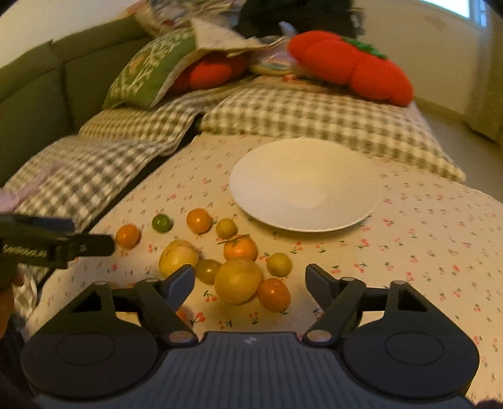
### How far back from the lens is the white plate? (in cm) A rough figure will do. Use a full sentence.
The white plate lies at roughly 35cm from the camera.

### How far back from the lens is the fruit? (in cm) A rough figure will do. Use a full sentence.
The fruit lies at roughly 22cm from the camera.

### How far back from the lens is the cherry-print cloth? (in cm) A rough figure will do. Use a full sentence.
The cherry-print cloth lies at roughly 26cm from the camera.

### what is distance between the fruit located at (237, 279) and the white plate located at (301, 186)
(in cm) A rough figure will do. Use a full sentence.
The real-world distance between the fruit and the white plate is approximately 19cm.

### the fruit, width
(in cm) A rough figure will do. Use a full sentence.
Edge to edge, the fruit spans 4cm.

